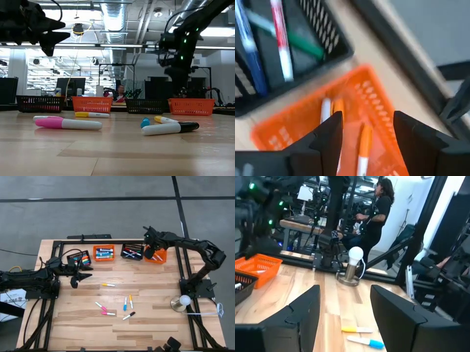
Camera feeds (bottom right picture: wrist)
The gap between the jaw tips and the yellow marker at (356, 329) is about 13.0 in.
